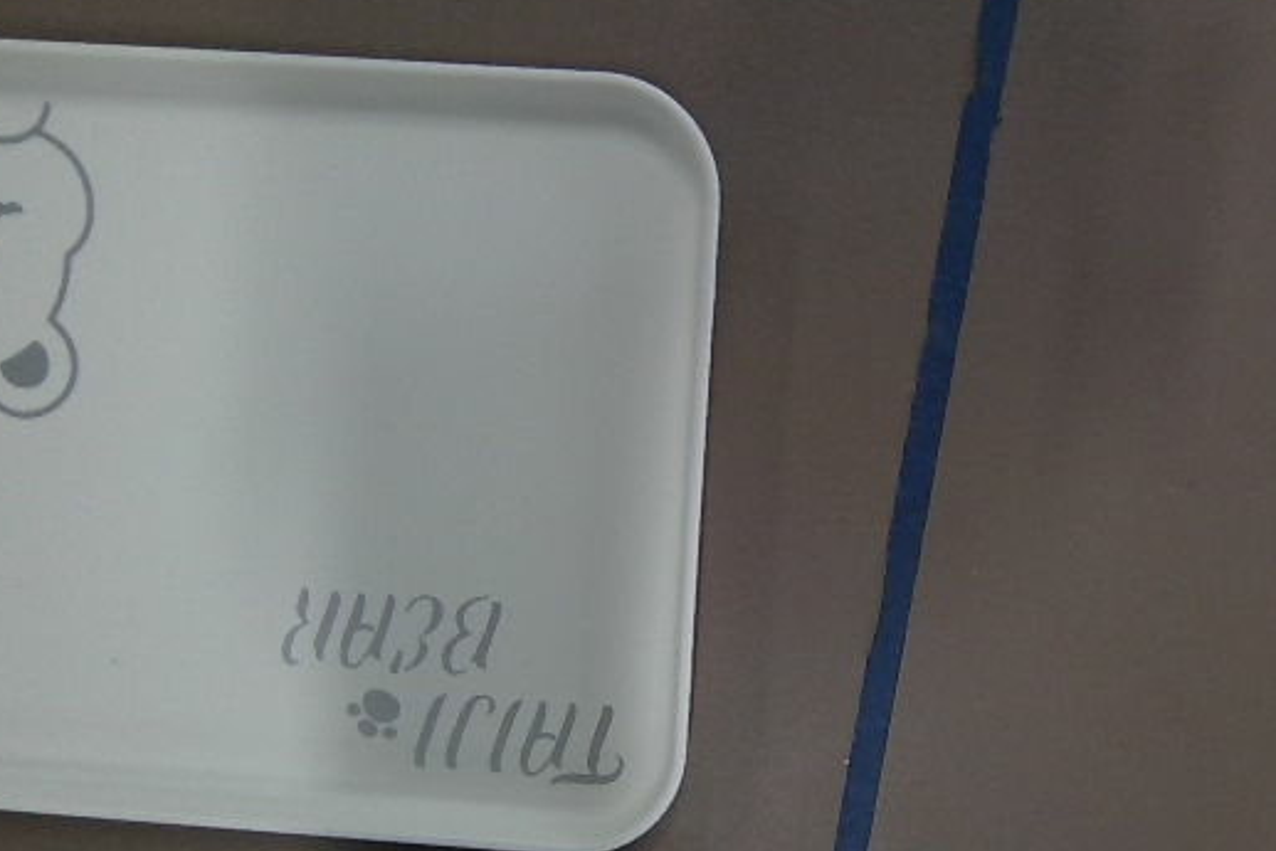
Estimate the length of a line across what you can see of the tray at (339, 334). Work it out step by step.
Actual size ≈ 22.4 cm
Edge pixels: (302, 831), (344, 60)
Size in the image = √((344 - 302)² + (831 - 60)²) = 772 px
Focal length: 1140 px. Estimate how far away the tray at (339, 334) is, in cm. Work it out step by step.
Depth = focal length × actual size / size in the image = 1140 × 22.4 / 772 = 33.1 cm
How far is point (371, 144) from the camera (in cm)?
32.3
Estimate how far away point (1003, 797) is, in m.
0.34
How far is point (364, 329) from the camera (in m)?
0.33
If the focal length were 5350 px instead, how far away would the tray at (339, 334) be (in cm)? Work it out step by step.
Depth = focal length × actual size / size in the image = 5350 × 22.4 / 772 = 155.2 cm
